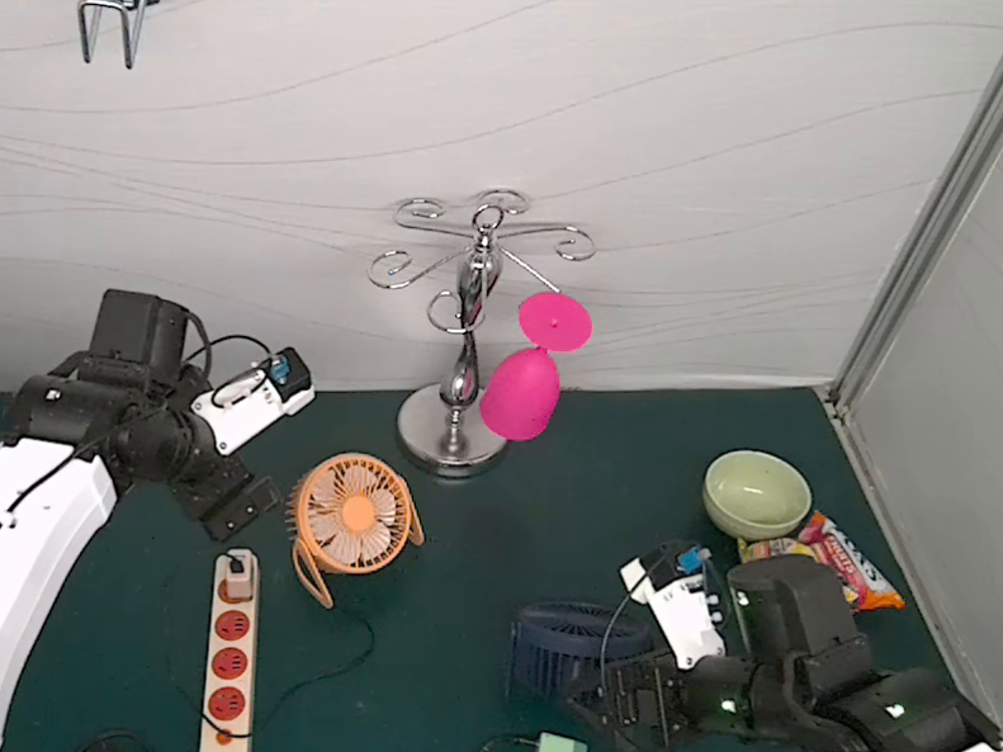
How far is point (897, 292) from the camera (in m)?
1.13
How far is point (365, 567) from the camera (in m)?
1.00
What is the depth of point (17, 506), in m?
0.52
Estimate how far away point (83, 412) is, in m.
0.56
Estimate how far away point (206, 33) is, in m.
0.91
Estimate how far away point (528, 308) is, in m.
0.94
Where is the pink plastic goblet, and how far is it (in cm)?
(520, 401), 101.7 cm
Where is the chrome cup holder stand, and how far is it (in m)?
(446, 430), 1.190 m
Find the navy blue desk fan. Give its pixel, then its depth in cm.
(548, 641), 88.9 cm
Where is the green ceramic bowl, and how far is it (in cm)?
(752, 495), 109.2 cm
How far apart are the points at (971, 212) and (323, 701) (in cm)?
89.4
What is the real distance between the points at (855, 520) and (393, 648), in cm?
58.9
